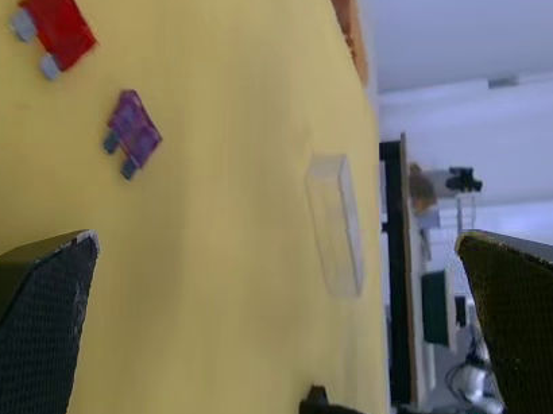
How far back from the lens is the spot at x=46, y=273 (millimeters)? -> Estimated at 73 mm.
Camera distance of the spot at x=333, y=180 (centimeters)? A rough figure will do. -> 32 cm, roughly.
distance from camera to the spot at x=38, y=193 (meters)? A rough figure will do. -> I'd estimate 0.11 m.
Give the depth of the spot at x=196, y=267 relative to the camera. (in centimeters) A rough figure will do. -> Around 17 cm.
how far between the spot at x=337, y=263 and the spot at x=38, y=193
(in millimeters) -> About 265 mm, straight-line.
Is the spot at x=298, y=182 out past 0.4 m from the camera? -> no
